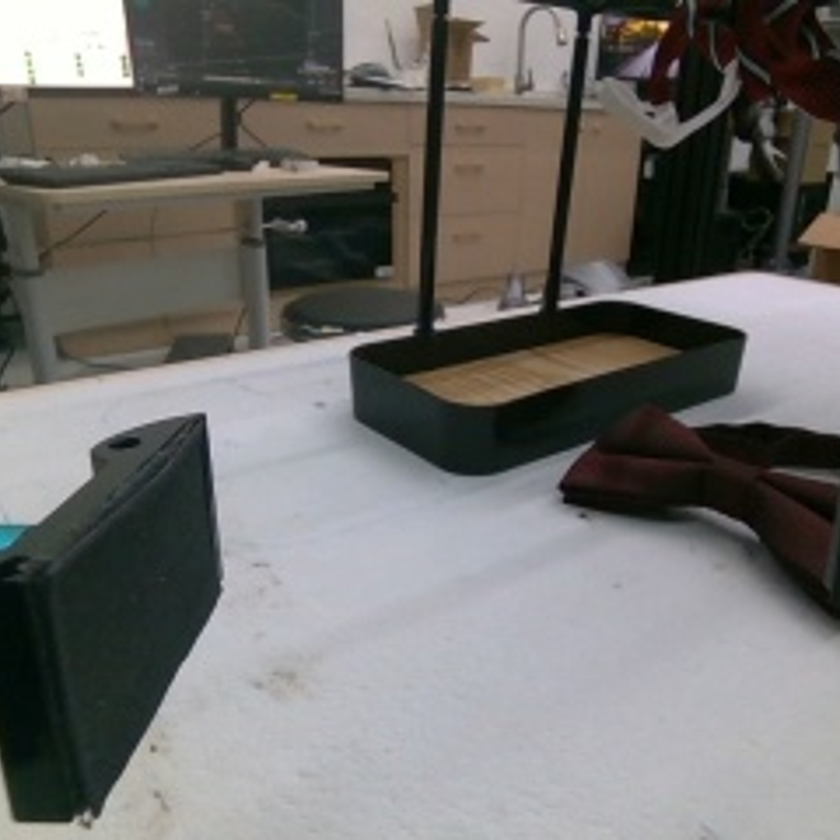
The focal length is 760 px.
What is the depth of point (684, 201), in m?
2.163
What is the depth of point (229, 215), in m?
2.463
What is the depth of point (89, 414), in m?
0.356
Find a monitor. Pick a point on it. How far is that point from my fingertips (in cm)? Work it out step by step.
Where the fingertips would meet: at (513, 470), depth ≈ 11.4 cm
Monitor: at (218, 47), depth ≈ 175.1 cm
Ahead = object depth - fingertip depth = 175.1 - 11.4 = 163.7 cm
Right of the fingertips ≈ -54.3 cm
Down from the fingertips ≈ -87.2 cm
Distance = √(ahead² + right² + down²) = √(163.7² + (-54.3)² + (-87.2)²) = 193.3 cm
